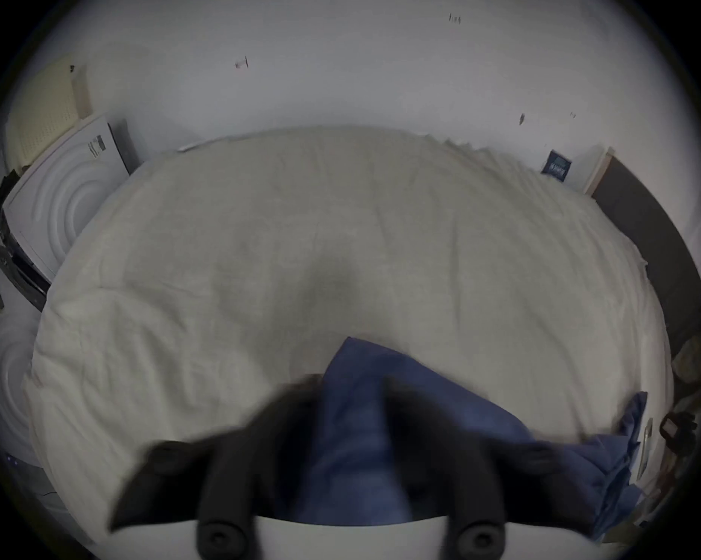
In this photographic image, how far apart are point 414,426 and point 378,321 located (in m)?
0.123

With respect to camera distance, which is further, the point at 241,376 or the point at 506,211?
the point at 506,211

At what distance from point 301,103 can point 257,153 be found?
32.0cm

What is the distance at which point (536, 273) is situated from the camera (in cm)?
23.1

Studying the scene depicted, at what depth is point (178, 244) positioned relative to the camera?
0.227 metres

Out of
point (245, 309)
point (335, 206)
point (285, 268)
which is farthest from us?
point (335, 206)

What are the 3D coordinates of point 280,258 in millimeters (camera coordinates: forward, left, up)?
(220, 75, 24)

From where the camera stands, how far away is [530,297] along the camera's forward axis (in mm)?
207

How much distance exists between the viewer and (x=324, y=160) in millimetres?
366

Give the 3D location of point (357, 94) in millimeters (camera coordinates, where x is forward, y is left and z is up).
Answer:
(503, -25, 576)

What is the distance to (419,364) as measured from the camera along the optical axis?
15.6cm

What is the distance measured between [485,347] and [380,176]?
0.980 ft

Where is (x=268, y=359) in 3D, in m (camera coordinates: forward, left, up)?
(0.159, 0.067, -0.064)

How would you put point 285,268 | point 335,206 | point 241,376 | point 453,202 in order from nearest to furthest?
point 241,376 < point 285,268 < point 335,206 < point 453,202

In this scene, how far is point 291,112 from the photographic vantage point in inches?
21.51

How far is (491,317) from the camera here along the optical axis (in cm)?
19.1

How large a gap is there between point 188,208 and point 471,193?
0.491 metres

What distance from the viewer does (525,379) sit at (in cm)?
15.2

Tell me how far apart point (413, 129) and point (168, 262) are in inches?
29.58

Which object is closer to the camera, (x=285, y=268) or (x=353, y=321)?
(x=353, y=321)

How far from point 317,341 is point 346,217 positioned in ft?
0.530

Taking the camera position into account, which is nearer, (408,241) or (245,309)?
(245,309)

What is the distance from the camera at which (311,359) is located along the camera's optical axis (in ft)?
0.532
